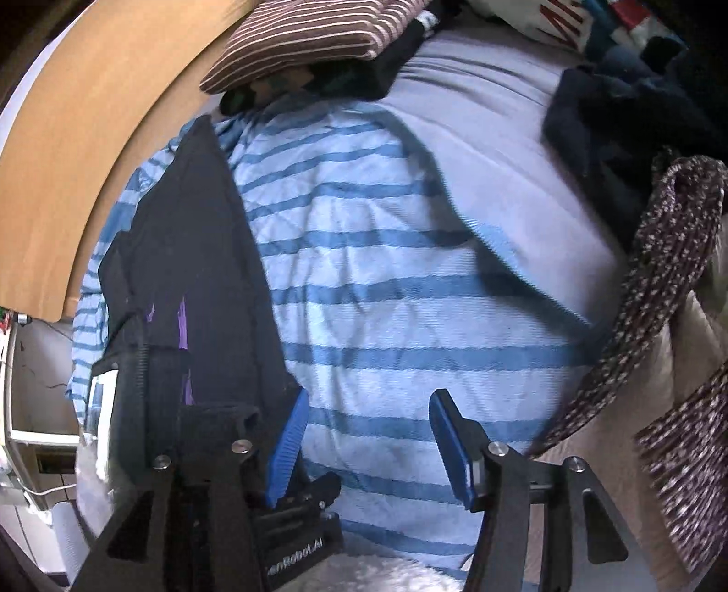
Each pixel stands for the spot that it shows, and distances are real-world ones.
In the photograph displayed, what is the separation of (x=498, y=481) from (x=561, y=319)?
11.0cm

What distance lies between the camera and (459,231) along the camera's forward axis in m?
0.165

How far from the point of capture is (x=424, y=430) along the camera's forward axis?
0.483 ft

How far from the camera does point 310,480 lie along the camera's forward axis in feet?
0.540

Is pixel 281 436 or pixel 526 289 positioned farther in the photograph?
pixel 526 289

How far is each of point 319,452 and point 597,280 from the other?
21.0cm

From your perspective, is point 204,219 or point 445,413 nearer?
point 445,413

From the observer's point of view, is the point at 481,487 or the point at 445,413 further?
the point at 445,413

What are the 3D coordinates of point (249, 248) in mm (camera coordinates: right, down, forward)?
(-97, -42, 224)

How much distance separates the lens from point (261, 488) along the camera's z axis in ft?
0.192

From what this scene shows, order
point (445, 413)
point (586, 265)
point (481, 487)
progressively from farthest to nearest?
1. point (586, 265)
2. point (445, 413)
3. point (481, 487)

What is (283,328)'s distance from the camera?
0.648 ft

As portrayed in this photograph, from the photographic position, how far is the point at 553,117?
0.146 m

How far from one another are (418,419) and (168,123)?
69.8 centimetres

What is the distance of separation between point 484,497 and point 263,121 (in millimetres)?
360

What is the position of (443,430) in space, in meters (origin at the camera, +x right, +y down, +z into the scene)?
(0.029, 0.048, 0.091)

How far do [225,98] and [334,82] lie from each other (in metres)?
0.183

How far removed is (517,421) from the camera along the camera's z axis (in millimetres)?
128

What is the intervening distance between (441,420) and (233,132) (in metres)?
0.365

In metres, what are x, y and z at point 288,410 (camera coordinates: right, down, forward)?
(-0.028, 0.041, 0.094)

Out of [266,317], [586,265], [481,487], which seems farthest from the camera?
[266,317]

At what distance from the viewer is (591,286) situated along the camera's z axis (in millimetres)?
126

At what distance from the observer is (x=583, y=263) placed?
13.0 centimetres
